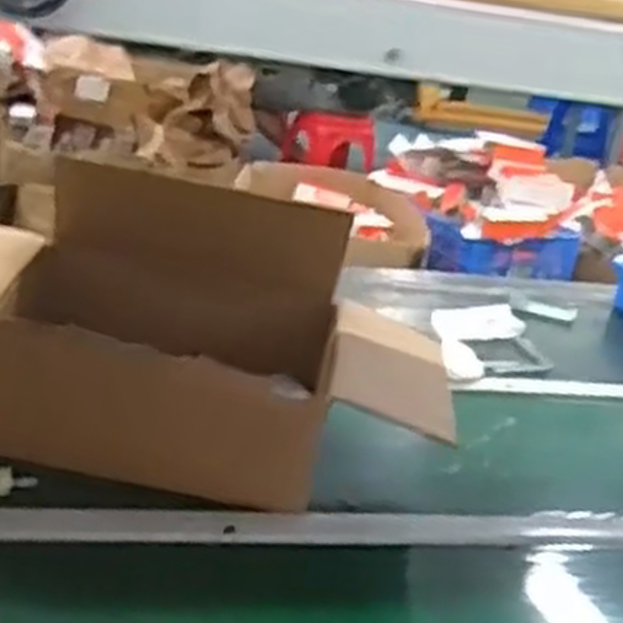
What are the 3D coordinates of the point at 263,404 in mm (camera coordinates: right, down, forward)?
(-47, 90, 1092)

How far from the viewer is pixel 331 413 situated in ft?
3.593

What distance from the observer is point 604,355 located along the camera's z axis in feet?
6.127

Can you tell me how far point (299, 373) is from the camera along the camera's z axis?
4.386ft

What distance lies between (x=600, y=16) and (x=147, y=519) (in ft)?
2.205

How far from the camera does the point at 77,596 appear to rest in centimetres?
103.1

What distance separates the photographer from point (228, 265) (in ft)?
4.179

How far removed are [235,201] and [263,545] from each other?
38.4 cm

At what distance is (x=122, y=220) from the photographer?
1210 millimetres

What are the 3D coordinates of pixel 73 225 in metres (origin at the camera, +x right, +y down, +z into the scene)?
(-0.250, -0.089, 1.188)

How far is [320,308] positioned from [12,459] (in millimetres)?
416

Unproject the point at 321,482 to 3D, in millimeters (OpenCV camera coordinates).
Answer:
(10, 168, 1103)

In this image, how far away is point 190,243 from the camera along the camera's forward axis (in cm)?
125.0

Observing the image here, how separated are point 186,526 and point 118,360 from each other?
0.566 ft

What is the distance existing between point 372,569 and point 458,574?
0.357 ft

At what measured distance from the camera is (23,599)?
987 millimetres

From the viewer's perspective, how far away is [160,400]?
1.073 meters
